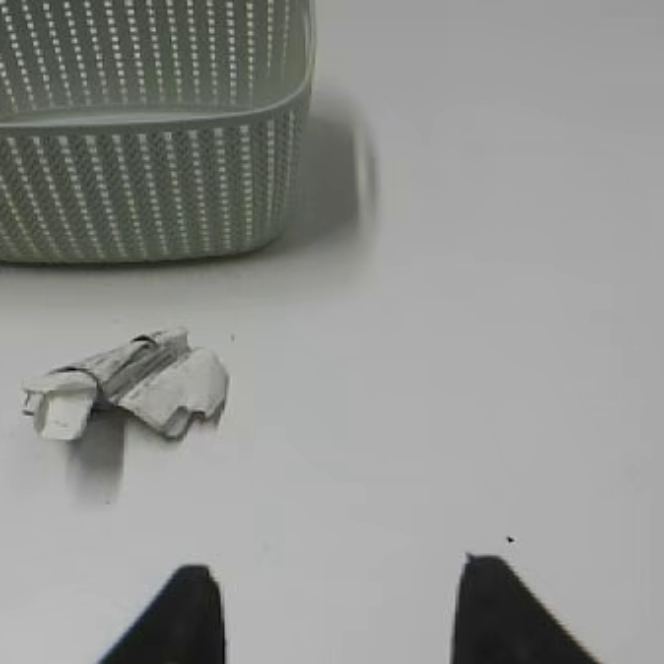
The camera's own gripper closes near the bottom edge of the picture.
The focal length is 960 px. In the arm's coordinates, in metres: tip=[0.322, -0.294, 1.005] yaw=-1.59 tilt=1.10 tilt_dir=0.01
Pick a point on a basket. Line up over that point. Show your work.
Basket: pixel (54, 129)
Where the gripper would land: below the image
Gap right in the image ≈ -0.124 m
Gap up in the image ≈ 0.307 m
Image right, in the arm's axes = (cos(yaw), sin(yaw)) = (cos(-1.59), sin(-1.59)) = (-0.019, -1.000)
Image up, in the arm's axes = (-sin(yaw), cos(yaw)) = (1.000, -0.019)
Move = gap right × image right + gap up × image up = -0.124 × (-0.019, -1.000) + 0.307 × (1.000, -0.019) = (0.309, 0.118) m
Target = tip + move = (0.322, -0.294) + (0.309, 0.118) = (0.631, -0.176) m
Distance to move = √(0.309² + 0.118²) = 0.331 m
Lined up before moving (within 0.02 m)? 0.331 ≥ 0.02, so no
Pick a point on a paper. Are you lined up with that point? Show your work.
Paper: pixel (172, 383)
Where the gripper would land: below the image
Gap right in the image ≈ -0.084 m
Gap up in the image ≈ 0.238 m
Image right, in the arm's axes = (cos(yaw), sin(yaw)) = (cos(-1.59), sin(-1.59)) = (-0.019, -1.000)
Image up, in the arm's axes = (-sin(yaw), cos(yaw)) = (1.000, -0.019)
Move = gap right × image right + gap up × image up = -0.084 × (-0.019, -1.000) + 0.238 × (1.000, -0.019) = (0.240, 0.079) m
Target = tip + move = (0.322, -0.294) + (0.240, 0.079) = (0.562, -0.215) m
Distance to move = √(0.240² + 0.079²) = 0.253 m
Lined up (within 0.02 m)? 0.253 ≥ 0.02, so no
